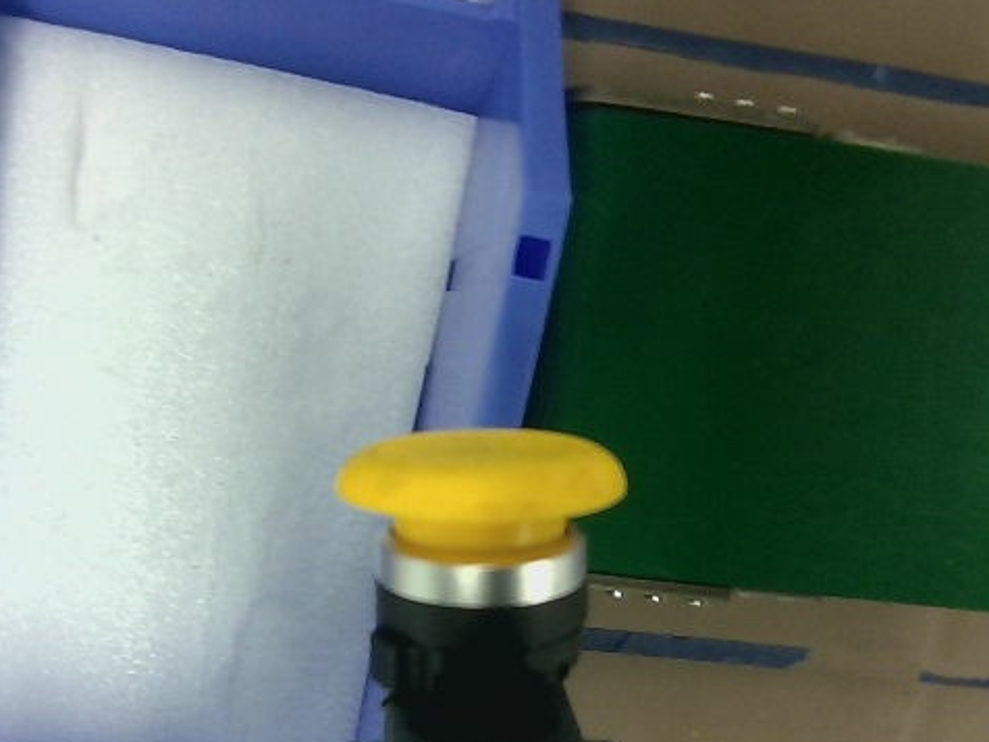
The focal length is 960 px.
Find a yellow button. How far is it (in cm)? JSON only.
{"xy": [493, 497], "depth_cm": 12.4}
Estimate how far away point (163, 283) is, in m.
0.335
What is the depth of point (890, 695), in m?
0.416
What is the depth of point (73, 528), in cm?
34.3
